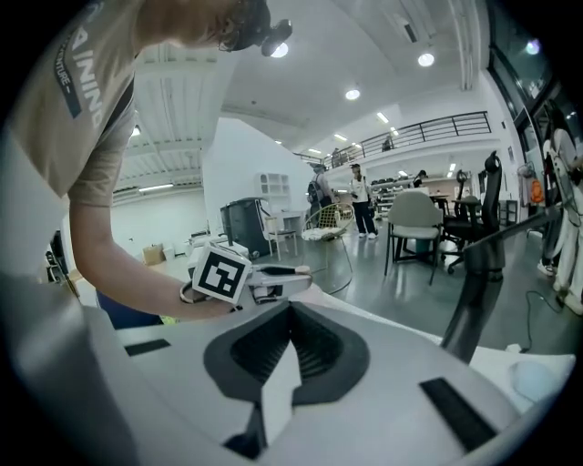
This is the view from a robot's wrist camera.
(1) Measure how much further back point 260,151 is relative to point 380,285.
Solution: Just about 2.31 meters.
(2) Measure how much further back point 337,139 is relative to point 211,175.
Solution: Just about 4.42 meters.
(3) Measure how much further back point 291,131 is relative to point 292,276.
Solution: Just about 5.98 meters.
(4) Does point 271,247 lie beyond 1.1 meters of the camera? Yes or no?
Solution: yes
